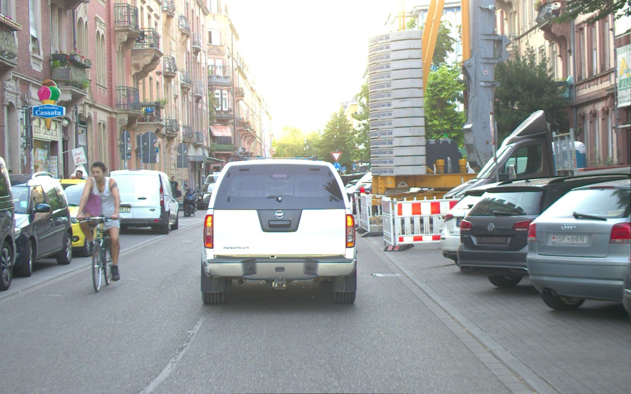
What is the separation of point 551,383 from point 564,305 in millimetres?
3978

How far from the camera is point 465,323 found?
11949 millimetres

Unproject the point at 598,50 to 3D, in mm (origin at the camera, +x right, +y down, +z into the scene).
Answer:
(11860, -5908, 46873)

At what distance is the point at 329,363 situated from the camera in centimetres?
919

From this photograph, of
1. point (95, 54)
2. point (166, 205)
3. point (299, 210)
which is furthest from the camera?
point (95, 54)

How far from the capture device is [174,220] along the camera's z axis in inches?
1231

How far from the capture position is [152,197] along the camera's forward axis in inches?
1228

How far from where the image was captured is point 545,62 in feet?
161

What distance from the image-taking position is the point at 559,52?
5400 cm

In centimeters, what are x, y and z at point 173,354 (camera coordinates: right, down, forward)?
(-120, 138, 967)

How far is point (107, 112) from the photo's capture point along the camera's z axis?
44.1 m

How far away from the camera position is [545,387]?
26.5 feet

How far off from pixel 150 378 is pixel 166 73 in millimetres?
54849

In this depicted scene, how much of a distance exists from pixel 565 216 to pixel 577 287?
793mm

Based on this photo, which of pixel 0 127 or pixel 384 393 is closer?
pixel 384 393

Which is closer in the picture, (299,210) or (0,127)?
(299,210)

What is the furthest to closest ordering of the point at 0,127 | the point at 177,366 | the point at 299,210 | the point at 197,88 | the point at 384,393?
1. the point at 197,88
2. the point at 0,127
3. the point at 299,210
4. the point at 177,366
5. the point at 384,393

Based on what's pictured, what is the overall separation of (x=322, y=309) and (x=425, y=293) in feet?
8.02

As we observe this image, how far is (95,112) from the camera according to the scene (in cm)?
4155

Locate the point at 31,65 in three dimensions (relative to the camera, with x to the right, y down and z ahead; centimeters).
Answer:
(-811, -365, 3242)

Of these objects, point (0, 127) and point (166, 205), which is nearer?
point (0, 127)

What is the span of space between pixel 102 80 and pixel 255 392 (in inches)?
1439

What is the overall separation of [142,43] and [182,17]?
1640 centimetres
